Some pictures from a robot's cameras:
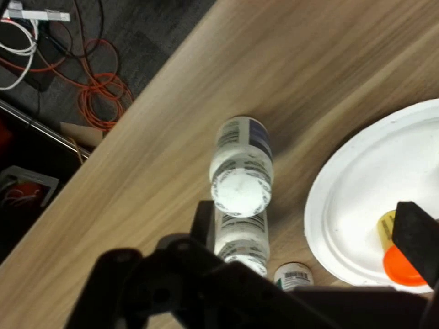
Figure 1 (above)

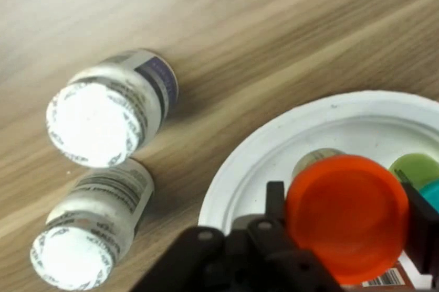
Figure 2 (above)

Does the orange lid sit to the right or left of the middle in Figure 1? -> right
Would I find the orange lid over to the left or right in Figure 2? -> right
